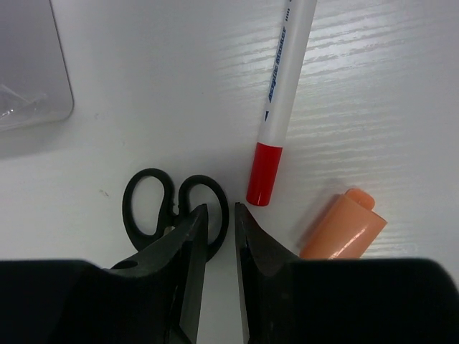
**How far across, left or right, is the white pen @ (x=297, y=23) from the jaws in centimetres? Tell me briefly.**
3.6 cm to the right, more or less.

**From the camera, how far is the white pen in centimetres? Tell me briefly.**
Somewhere near 13.0 cm.

